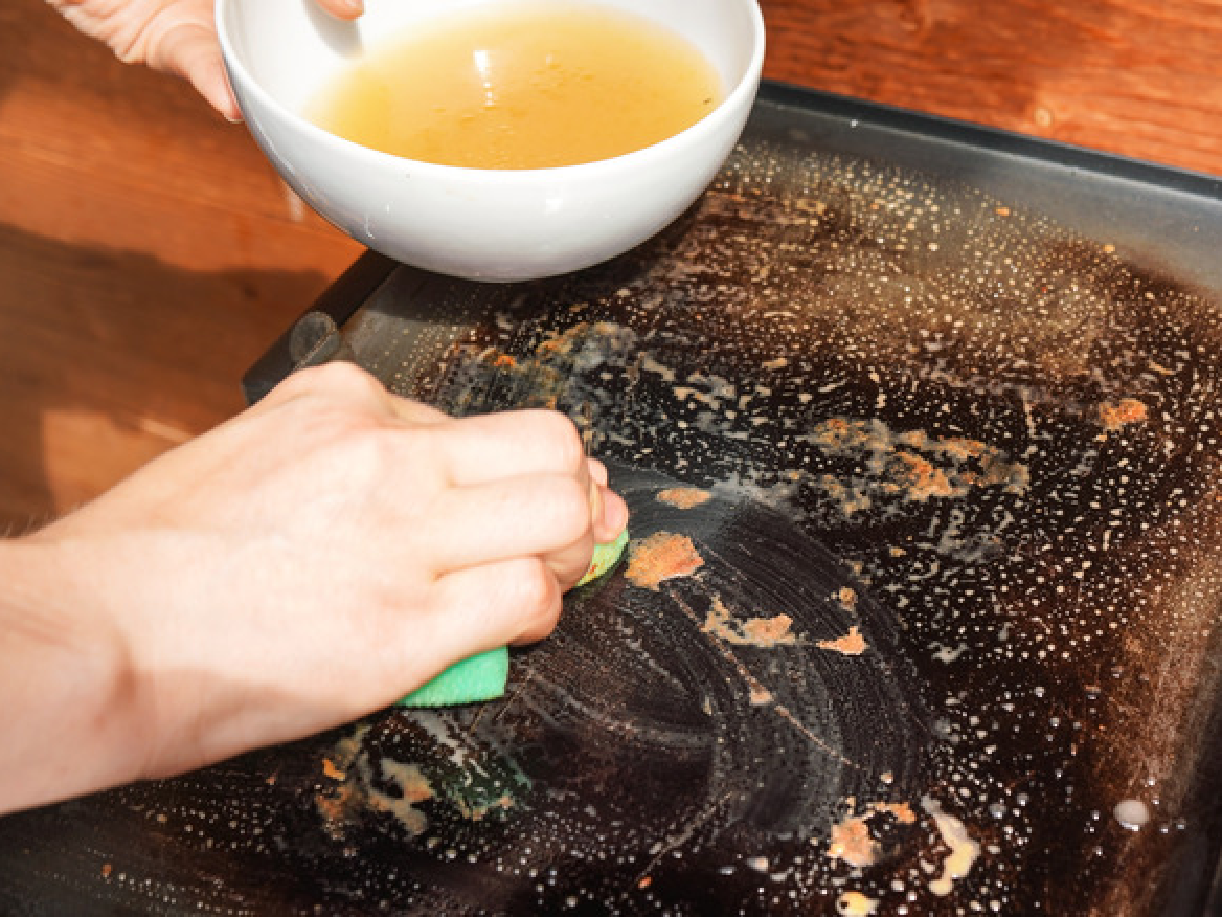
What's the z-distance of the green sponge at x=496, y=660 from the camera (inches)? 14.3 inches.
